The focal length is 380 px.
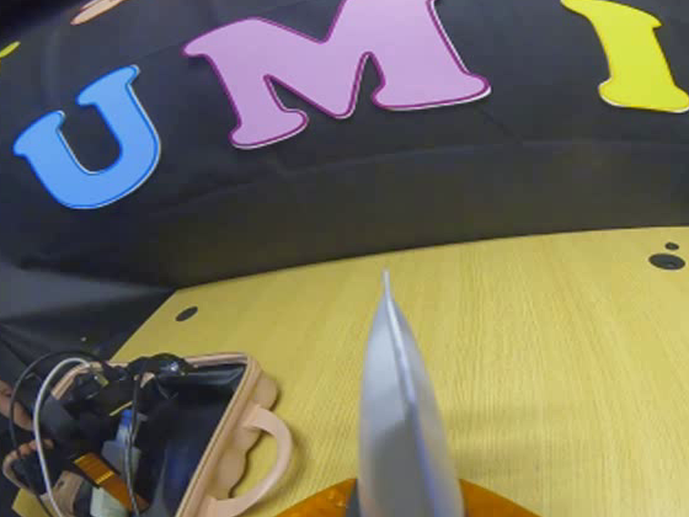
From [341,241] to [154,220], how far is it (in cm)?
38.1

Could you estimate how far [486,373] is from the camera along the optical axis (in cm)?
34.1

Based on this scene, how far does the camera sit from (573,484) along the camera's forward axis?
0.19 meters

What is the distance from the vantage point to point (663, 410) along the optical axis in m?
0.21

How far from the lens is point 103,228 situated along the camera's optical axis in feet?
2.20

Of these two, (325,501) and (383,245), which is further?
(383,245)

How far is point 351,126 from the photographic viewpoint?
1.672ft

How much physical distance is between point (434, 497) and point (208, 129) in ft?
1.98

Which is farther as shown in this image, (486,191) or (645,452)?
(486,191)

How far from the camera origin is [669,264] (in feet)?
1.34

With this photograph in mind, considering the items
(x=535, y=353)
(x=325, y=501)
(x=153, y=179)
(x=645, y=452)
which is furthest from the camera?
(x=153, y=179)

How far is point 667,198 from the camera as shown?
1.453ft

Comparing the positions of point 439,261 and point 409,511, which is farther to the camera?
point 439,261

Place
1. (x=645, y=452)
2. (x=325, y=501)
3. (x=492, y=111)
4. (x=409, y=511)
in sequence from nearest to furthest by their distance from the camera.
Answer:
1. (x=409, y=511)
2. (x=325, y=501)
3. (x=645, y=452)
4. (x=492, y=111)

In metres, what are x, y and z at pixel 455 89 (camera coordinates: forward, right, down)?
(0.441, 0.134, -0.282)

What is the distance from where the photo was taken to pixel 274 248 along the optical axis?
697mm

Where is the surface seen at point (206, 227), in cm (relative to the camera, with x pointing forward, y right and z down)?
(67.9, -26.5, -8.4)

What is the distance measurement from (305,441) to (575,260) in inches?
18.48

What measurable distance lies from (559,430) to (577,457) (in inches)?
1.40

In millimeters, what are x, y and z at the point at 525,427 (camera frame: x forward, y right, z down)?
(263, 158, 159)

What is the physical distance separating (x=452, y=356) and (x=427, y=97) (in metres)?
0.39

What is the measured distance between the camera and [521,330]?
15.13 inches

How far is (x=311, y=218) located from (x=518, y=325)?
0.39 meters
